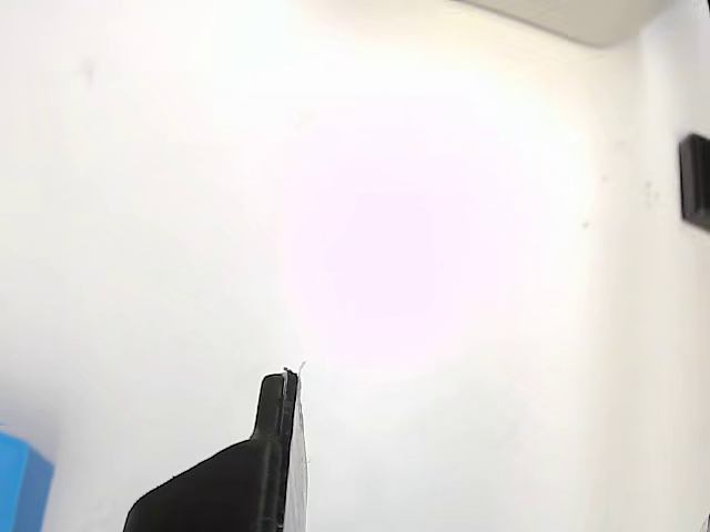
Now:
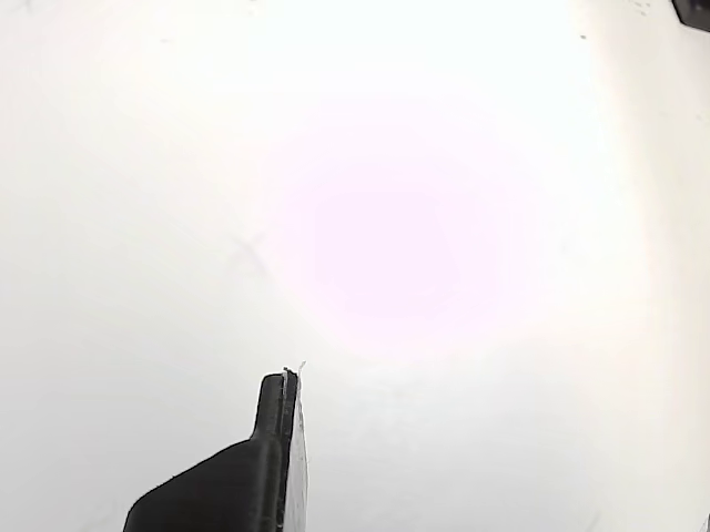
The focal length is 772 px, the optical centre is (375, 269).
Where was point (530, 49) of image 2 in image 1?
[558, 219]
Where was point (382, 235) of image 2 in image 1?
[387, 380]
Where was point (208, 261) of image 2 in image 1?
[234, 375]
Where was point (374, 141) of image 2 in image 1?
[398, 290]
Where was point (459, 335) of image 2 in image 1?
[434, 478]
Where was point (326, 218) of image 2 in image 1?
[343, 357]
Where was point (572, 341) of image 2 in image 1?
[528, 498]
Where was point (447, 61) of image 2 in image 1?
[480, 221]
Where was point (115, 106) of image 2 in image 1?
[173, 206]
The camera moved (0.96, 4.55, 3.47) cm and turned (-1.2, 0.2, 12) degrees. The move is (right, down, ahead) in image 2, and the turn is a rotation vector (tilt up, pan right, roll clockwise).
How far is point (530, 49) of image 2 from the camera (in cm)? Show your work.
Same point in image 1: (558, 219)
Lens distortion: too large to triangulate
Estimated depth ≈ 29.9 cm
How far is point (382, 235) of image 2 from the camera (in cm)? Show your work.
Same point in image 1: (387, 380)
Lens distortion: small
With the camera's turn undone = (387, 380) rotated by (1.2, -0.2, -12) degrees = (405, 359)
Shift in y = 359 − 235 = 124 px
Pixels from centre = 359 − 269 = 90 px
Depth = (focal length × move down − pixels from centre × move ahead) / shift = (772 × 4.55 − 90 × 3.47) / 124 = (3512.6 − 312.3) / 124 = 3200.3 / 124 = 25.8 cm
